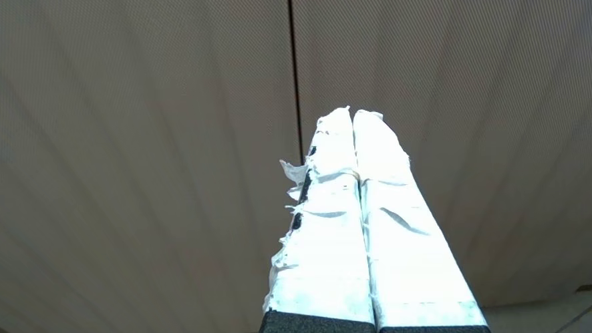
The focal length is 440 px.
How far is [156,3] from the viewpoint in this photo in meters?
0.25

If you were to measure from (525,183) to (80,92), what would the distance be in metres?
0.41

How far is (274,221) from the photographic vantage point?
448mm

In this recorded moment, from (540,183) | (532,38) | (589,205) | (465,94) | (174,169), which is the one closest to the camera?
(532,38)

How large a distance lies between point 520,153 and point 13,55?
15.85 inches

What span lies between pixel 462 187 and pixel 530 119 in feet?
0.32

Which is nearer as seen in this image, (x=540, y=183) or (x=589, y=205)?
(x=540, y=183)

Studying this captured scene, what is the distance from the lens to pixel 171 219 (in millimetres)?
432

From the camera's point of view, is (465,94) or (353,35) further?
(465,94)

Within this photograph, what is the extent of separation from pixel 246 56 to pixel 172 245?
0.27 m

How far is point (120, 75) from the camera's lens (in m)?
0.29

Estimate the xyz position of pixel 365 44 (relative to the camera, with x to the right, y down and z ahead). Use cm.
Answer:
(4.6, -8.0, 28.3)

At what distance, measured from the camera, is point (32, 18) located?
25.7 centimetres

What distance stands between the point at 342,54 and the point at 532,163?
23.7 centimetres

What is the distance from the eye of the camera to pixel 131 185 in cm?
38.6

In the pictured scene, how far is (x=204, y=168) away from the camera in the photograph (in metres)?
0.38

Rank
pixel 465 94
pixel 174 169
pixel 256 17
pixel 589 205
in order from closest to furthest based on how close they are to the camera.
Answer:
pixel 256 17
pixel 465 94
pixel 174 169
pixel 589 205

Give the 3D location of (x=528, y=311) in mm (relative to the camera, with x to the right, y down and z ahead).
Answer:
(406, 253, 746)

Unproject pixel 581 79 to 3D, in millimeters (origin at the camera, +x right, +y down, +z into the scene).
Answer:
(221, -67, 323)

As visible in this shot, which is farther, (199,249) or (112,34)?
(199,249)

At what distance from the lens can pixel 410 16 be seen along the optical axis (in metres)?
0.27

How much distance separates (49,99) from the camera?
306mm

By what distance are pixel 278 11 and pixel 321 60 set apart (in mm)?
47
